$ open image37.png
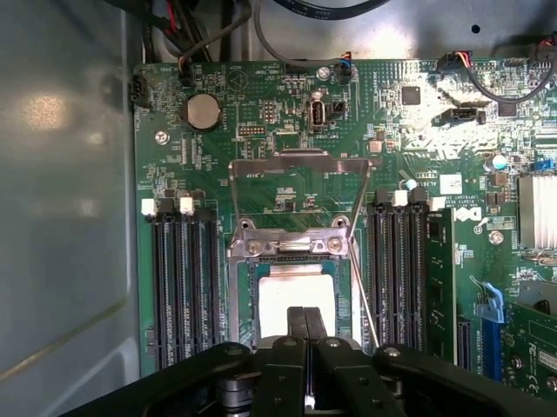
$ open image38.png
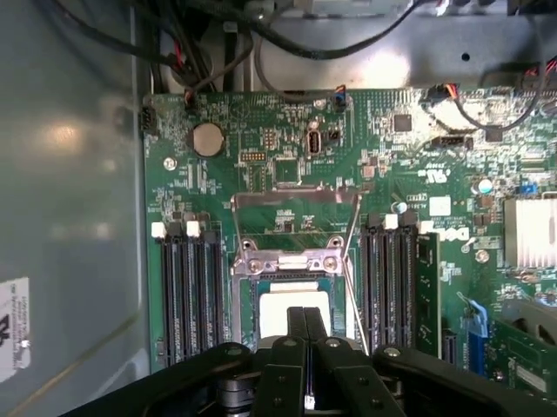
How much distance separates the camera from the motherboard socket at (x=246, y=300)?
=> 0.214 m
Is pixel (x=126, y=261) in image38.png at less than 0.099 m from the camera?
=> No
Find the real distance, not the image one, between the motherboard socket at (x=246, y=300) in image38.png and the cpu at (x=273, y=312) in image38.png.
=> 0.019 m
